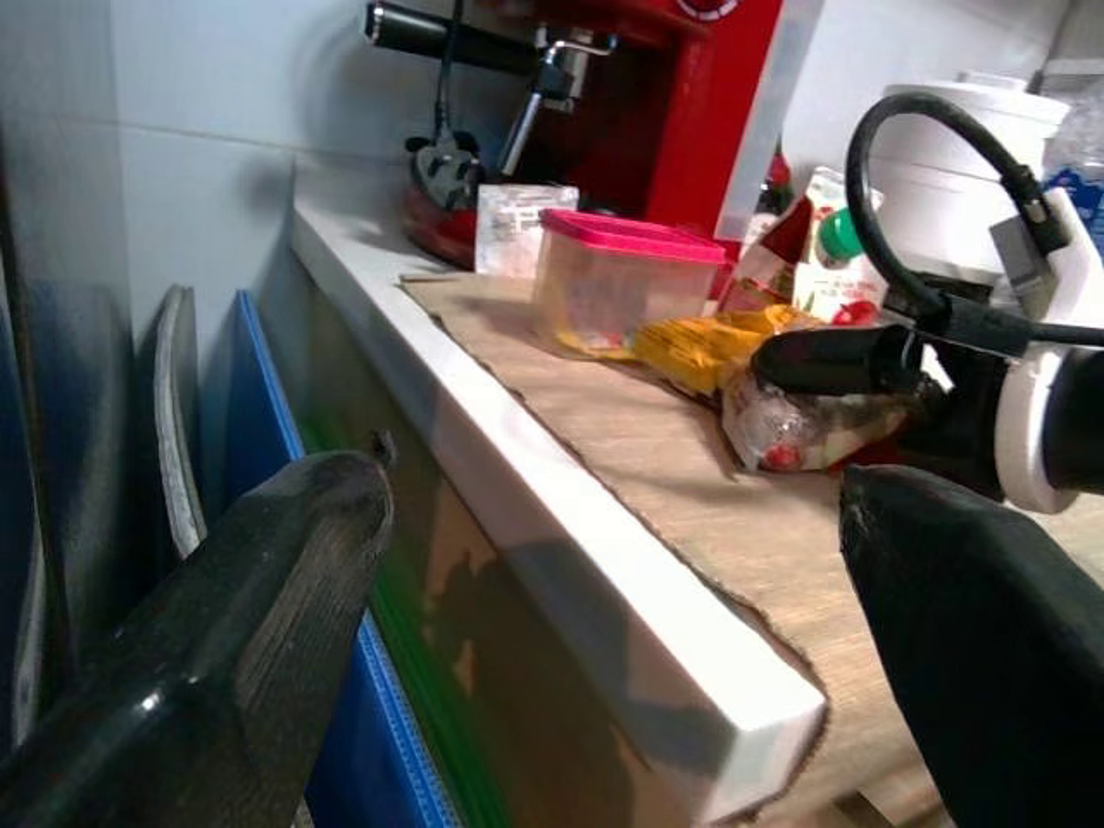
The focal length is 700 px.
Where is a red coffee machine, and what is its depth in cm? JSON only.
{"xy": [683, 128], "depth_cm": 48.8}
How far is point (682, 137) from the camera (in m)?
0.49
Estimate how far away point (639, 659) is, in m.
0.18
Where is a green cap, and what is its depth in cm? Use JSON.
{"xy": [837, 233], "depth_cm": 37.5}
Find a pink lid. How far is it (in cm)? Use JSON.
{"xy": [608, 240], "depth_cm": 33.0}
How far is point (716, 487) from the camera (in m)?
0.26
